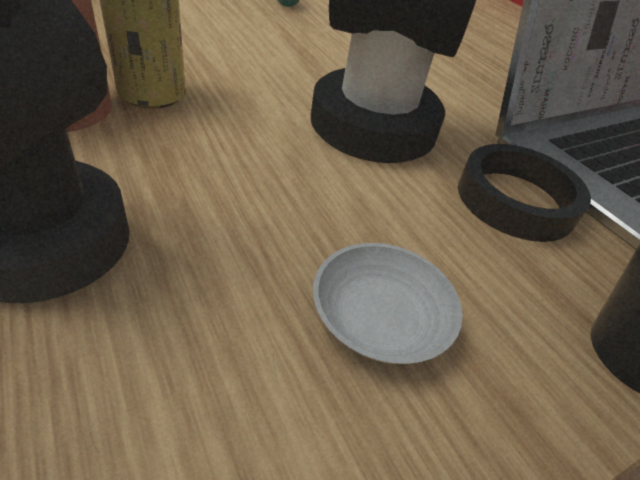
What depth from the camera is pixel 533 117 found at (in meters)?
0.440

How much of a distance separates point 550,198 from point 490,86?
0.707ft

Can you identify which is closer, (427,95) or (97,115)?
(97,115)

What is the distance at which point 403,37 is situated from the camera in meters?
0.338

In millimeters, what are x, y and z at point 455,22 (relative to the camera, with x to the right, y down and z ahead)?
(94, -151, 313)

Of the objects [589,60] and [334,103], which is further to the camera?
[589,60]

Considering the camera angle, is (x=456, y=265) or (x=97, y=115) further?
(x=97, y=115)

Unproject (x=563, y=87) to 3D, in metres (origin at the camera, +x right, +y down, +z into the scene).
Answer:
(0.239, -0.150, 0.442)

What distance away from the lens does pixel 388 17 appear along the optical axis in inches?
12.75

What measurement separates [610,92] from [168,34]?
17.78 inches

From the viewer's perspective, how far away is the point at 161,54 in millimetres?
370

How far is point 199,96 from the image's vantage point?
0.430m

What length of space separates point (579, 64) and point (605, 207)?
0.163 m

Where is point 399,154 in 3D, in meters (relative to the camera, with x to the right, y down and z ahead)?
(0.067, -0.072, 0.382)

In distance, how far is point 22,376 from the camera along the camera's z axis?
215 millimetres

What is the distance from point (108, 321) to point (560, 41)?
17.12 inches

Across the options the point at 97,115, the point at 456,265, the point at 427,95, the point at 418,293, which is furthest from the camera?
the point at 427,95

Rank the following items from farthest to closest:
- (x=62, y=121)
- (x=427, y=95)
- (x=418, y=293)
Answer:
(x=427, y=95) > (x=418, y=293) > (x=62, y=121)

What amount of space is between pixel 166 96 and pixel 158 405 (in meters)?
0.280

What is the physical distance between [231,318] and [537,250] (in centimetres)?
22.8

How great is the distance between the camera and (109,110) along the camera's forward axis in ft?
1.273

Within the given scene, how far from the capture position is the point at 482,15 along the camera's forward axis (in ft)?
2.460

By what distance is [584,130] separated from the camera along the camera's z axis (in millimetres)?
462
